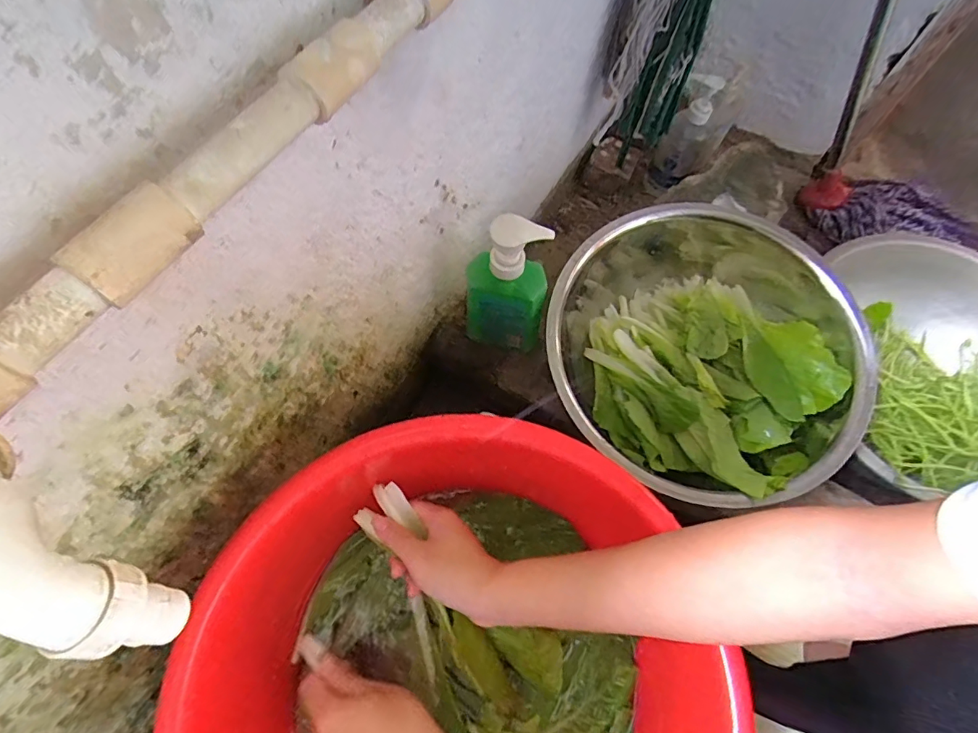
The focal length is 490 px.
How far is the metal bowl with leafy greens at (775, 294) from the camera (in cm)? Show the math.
Endpoints: (546, 355), (875, 355)
True span ≈ 38.1 cm
Span in the image = 875 − 546 = 329 px
Distance = focal length × true span / span in the image = 490 × 38.1 / 329 = 56.7 cm
